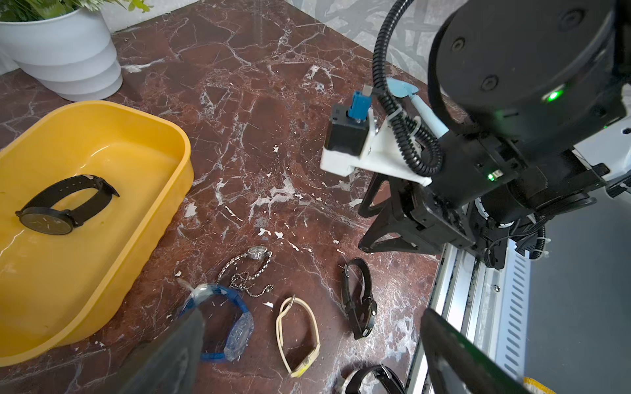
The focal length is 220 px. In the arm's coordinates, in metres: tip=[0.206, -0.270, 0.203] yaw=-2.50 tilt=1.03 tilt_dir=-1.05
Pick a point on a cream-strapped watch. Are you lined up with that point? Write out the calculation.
Cream-strapped watch: pixel (300, 335)
Where the gripper would land if it went straight down: (282, 332)
Offset right in the picture ≈ 0.021 m
Offset up in the picture ≈ -0.003 m
Picture right, in the arm's axes = (cos(yaw), sin(yaw)) = (cos(-2.50), sin(-2.50)) = (-0.801, -0.598)
Picture up, in the arm's axes = (-sin(yaw), cos(yaw)) = (0.598, -0.801)
Move = offset right × picture right + offset up × picture up = 0.021 × (-0.801, -0.598) + (-0.003) × (0.598, -0.801) = (-0.019, -0.010) m
Target = tip + move = (0.206, -0.270) + (-0.019, -0.010) = (0.187, -0.280) m
Length of the move = √((-0.019)² + (-0.010)²) = 0.021 m
Lined up (within 0.02 m)? 0.021 ≥ 0.02, so no
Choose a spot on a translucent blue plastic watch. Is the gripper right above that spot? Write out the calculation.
Translucent blue plastic watch: pixel (238, 331)
Where the gripper would land if it went straight down: (282, 332)
Offset right in the picture ≈ -0.046 m
Offset up in the picture ≈ 0.001 m
Picture right, in the arm's axes = (cos(yaw), sin(yaw)) = (cos(-2.50), sin(-2.50)) = (-0.801, -0.598)
Picture up, in the arm's axes = (-sin(yaw), cos(yaw)) = (0.598, -0.801)
Move = offset right × picture right + offset up × picture up = -0.046 × (-0.801, -0.598) + 0.001 × (0.598, -0.801) = (0.037, 0.027) m
Target = tip + move = (0.206, -0.270) + (0.037, 0.027) = (0.243, -0.243) m
Length of the move = √(0.037² + 0.027²) = 0.046 m
Lined up (within 0.02 m)? 0.046 ≥ 0.02, so no
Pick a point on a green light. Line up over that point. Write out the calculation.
Green light: pixel (552, 96)
Where the gripper would land if it went straight down: (282, 332)
Offset right in the picture ≈ 0.083 m
Offset up in the picture ≈ 0.070 m
Picture right, in the arm's axes = (cos(yaw), sin(yaw)) = (cos(-2.50), sin(-2.50)) = (-0.801, -0.598)
Picture up, in the arm's axes = (-sin(yaw), cos(yaw)) = (0.598, -0.801)
Move = offset right × picture right + offset up × picture up = 0.083 × (-0.801, -0.598) + 0.070 × (0.598, -0.801) = (-0.025, -0.106) m
Target = tip + move = (0.206, -0.270) + (-0.025, -0.106) = (0.181, -0.376) m
Length of the move = √((-0.025)² + (-0.106)²) = 0.109 m
Lined up to begin with (within 0.02 m)? 0.109 ≥ 0.02, so no
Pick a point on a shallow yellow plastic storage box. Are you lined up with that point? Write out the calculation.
Shallow yellow plastic storage box: pixel (160, 219)
Where the gripper would land if it went straight down: (282, 332)
Offset right in the picture ≈ -0.148 m
Offset up in the picture ≈ 0.103 m
Picture right, in the arm's axes = (cos(yaw), sin(yaw)) = (cos(-2.50), sin(-2.50)) = (-0.801, -0.598)
Picture up, in the arm's axes = (-sin(yaw), cos(yaw)) = (0.598, -0.801)
Move = offset right × picture right + offset up × picture up = -0.148 × (-0.801, -0.598) + 0.103 × (0.598, -0.801) = (0.180, 0.006) m
Target = tip + move = (0.206, -0.270) + (0.180, 0.006) = (0.386, -0.264) m
Length of the move = √(0.180² + 0.006²) = 0.180 m
Lined up (within 0.02 m)? 0.180 ≥ 0.02, so no
